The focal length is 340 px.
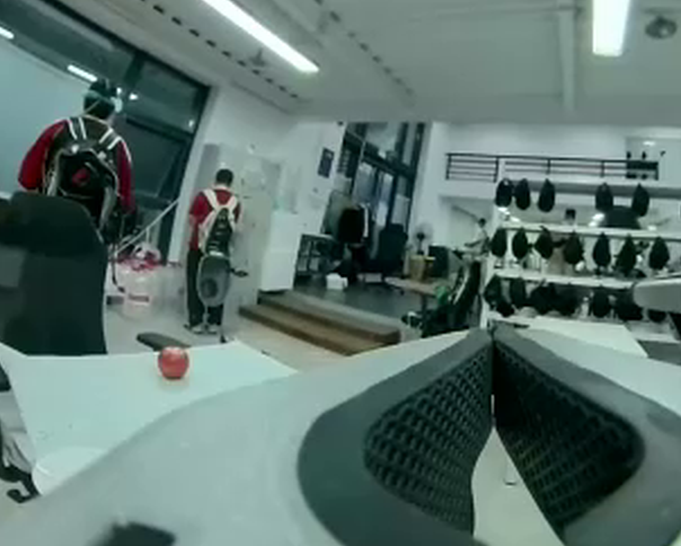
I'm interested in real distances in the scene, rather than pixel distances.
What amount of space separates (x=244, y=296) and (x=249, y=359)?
342.3 centimetres

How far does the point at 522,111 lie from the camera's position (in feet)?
9.860

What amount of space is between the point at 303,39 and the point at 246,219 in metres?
2.140

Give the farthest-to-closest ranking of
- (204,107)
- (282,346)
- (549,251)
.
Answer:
(204,107) > (282,346) > (549,251)

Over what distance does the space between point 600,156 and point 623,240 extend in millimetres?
3491

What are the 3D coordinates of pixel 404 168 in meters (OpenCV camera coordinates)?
(0.976, -1.667, 5.352)

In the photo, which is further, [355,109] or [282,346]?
[355,109]

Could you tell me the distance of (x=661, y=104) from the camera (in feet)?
6.712

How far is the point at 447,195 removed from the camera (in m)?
5.409

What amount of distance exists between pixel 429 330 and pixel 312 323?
139.3 centimetres

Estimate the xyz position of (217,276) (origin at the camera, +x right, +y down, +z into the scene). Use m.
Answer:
(-1.126, 0.059, 3.402)

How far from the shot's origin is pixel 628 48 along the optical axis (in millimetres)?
1583

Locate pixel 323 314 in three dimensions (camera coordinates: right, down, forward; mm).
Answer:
(-194, 472, 4197)

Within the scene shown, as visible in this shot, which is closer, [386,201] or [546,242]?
[546,242]

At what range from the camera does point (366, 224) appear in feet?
18.799

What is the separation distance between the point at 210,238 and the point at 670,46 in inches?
168.40

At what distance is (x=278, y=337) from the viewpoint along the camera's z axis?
3.855 m

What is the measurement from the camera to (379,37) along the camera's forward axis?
2603 millimetres

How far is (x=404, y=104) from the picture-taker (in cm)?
379.5

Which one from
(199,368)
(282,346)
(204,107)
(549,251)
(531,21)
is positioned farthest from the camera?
(204,107)

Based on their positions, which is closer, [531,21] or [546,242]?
[531,21]

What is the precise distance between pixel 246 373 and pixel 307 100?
14.892ft

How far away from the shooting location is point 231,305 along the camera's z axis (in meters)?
4.359
